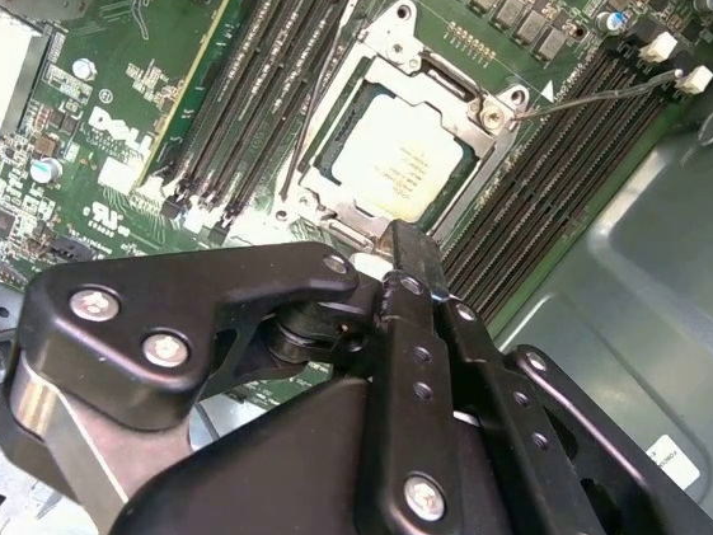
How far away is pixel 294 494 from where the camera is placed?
0.203 feet

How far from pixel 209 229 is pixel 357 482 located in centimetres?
15.9

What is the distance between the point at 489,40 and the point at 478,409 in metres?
0.158

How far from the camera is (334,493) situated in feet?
0.212

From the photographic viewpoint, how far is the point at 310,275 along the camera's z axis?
0.107m

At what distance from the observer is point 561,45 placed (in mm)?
192

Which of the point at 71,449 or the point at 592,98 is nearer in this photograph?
the point at 71,449

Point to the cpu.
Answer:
(392,162)

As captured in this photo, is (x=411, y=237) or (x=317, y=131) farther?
(x=317, y=131)

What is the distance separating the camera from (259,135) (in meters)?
0.208

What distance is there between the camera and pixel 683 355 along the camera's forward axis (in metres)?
0.153

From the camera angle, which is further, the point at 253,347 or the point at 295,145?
the point at 295,145

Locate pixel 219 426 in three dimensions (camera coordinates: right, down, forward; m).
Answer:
(-0.077, 0.090, 0.283)

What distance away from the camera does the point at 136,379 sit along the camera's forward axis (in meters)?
0.064

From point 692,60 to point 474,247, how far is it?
0.109 meters

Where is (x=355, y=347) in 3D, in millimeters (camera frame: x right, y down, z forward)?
(0, 18, 115)

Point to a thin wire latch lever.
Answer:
(617, 93)

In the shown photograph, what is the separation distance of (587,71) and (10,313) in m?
0.290

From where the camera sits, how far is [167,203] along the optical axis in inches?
7.90
